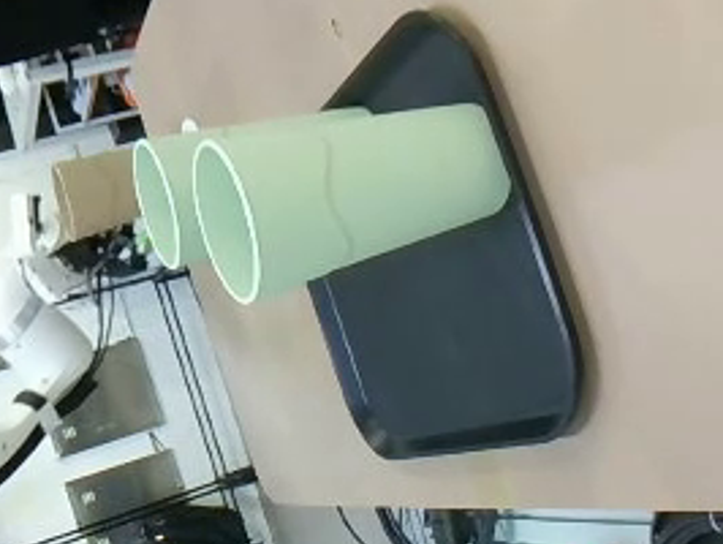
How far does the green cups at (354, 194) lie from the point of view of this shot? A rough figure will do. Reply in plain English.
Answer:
Roughly 20 in from the viewpoint.
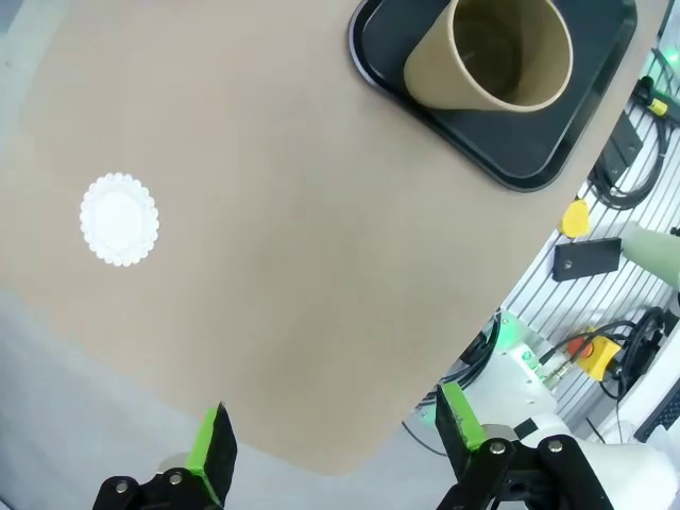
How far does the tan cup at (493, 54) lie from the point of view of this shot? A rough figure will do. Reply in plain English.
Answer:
Roughly 11 in from the viewpoint.
